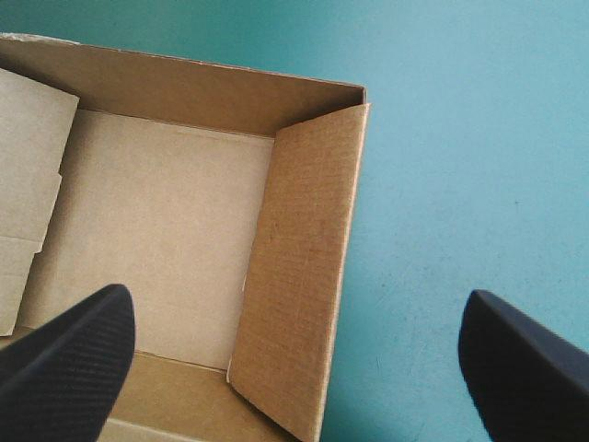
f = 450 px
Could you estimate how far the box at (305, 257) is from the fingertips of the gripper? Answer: Roughly 0.138 m.
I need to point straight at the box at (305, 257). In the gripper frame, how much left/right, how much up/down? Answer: Right: 0.005 m; down: 0.050 m.
